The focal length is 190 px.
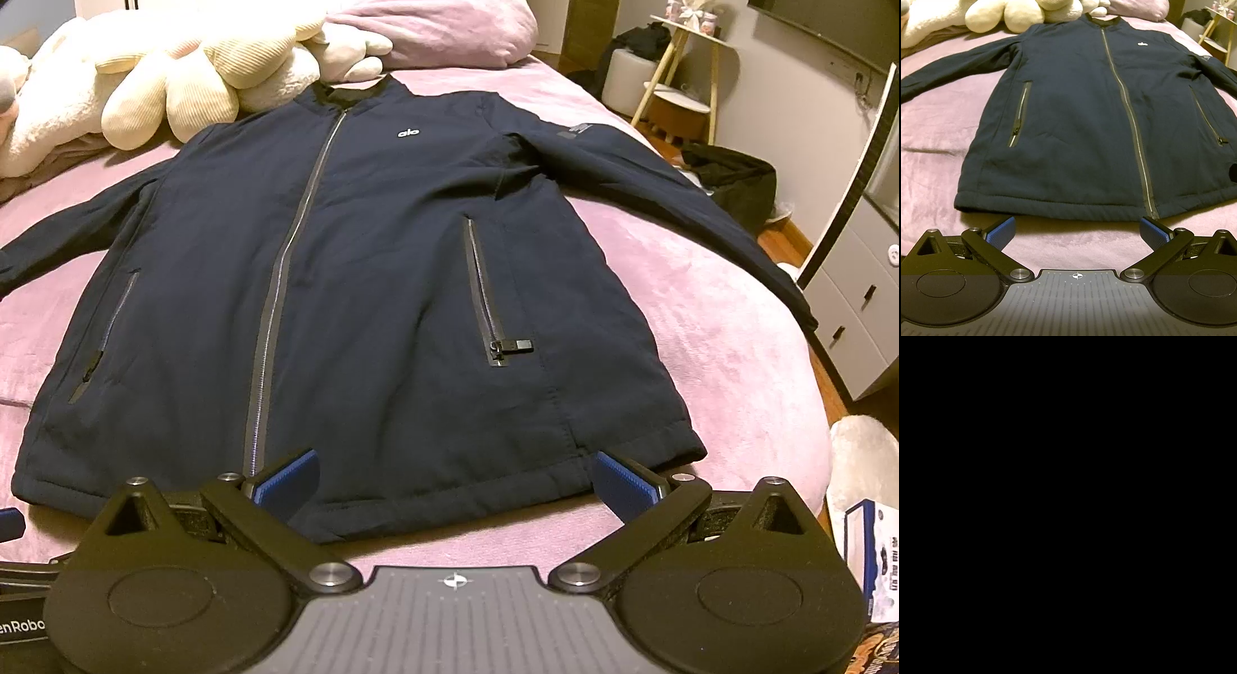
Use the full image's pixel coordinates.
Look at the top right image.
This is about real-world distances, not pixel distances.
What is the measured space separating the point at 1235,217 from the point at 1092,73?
15.34 inches

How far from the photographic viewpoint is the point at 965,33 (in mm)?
625

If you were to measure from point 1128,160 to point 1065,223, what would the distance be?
120 mm

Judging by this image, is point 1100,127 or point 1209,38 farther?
point 1209,38

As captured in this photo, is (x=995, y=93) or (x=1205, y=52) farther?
(x=1205, y=52)

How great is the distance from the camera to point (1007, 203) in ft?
0.668

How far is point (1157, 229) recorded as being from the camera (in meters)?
0.103

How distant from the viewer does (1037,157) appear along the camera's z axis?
0.238 meters

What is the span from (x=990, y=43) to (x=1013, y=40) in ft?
0.224

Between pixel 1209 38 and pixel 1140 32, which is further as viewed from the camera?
pixel 1209 38

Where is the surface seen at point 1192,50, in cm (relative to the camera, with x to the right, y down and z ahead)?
(47.5, -46.6, 53.9)

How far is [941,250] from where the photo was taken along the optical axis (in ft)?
0.217

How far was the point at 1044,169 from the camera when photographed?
0.232 m

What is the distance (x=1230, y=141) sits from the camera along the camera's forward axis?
0.280m

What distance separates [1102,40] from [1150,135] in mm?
380

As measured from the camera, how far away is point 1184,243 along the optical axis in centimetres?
7.5

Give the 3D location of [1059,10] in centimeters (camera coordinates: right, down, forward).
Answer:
(-4.3, -58.2, 54.0)

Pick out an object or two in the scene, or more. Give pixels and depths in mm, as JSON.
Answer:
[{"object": "pink plush bed", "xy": [921, 160], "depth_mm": 263}, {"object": "zipped navy padded jacket", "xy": [1089, 123], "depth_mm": 276}]
